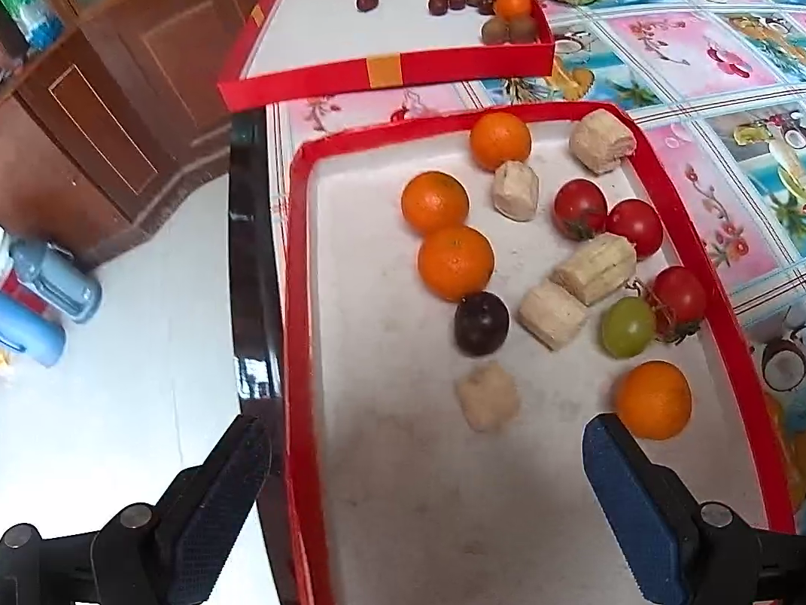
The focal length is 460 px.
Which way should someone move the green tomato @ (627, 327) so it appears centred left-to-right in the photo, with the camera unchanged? left
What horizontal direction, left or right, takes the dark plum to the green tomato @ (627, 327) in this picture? right
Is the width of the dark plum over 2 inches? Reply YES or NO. NO
